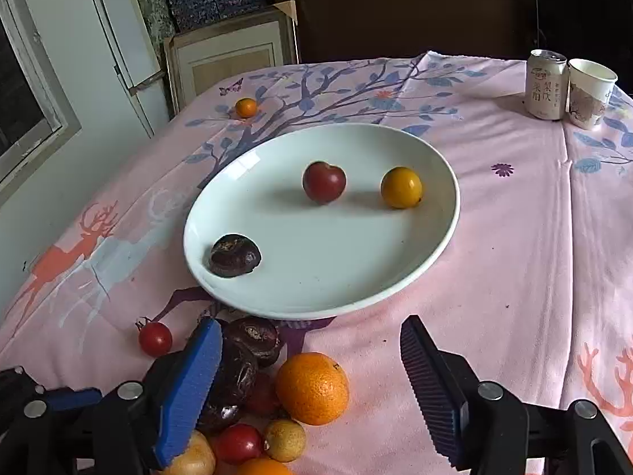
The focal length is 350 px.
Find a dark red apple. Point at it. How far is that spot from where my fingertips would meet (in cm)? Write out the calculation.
Where the fingertips would meet: at (315, 330), depth ~ 12.9 cm
Dark red apple: at (324, 180), depth ~ 32.5 cm
Forward = object depth - fingertip depth = 32.5 - 12.9 = 19.6 cm
Right of the fingertips ~ 1.0 cm
Down from the fingertips ~ -8.6 cm
Total distance = sqrt(forward**2 + right**2 + down**2) = sqrt(19.6**2 + 1.0**2 + (-8.6)**2) = 21.4 cm
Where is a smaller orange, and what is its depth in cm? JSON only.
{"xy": [245, 106], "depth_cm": 54.7}
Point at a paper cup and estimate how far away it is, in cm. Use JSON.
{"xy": [592, 83], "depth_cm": 30.4}
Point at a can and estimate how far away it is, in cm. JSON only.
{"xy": [548, 75], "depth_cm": 34.4}
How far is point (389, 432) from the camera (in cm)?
18.9
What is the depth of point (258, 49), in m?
1.206
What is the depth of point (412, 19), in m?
0.992
